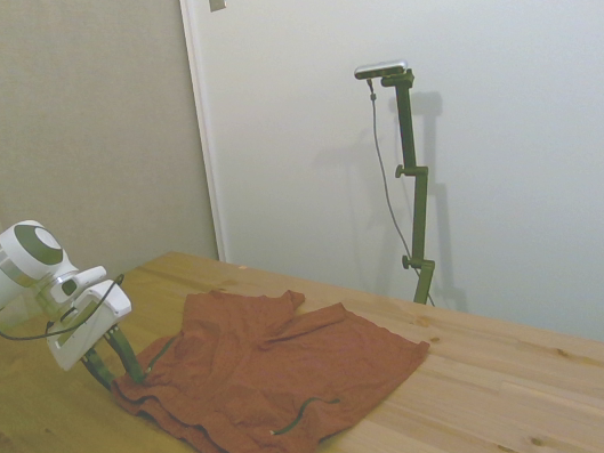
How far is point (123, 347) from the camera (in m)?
0.750
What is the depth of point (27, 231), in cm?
70.8
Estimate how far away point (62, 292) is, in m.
0.751
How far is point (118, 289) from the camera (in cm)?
75.7
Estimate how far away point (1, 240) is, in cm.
69.4
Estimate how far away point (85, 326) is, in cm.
76.3
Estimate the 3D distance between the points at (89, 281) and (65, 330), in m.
0.119
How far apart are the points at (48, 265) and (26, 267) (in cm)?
3.5
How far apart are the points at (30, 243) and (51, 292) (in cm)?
10.9
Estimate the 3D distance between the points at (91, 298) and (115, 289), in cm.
4.2
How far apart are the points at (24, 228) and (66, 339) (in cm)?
21.9
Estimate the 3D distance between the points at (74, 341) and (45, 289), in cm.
10.7
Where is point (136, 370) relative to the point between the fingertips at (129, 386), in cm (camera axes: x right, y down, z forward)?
1.6, -3.4, -1.7
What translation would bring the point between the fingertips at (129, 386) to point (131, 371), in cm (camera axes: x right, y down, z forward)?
0.9, -3.4, -2.3
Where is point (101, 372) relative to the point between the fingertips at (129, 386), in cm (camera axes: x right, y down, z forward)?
-5.4, -1.7, 1.6
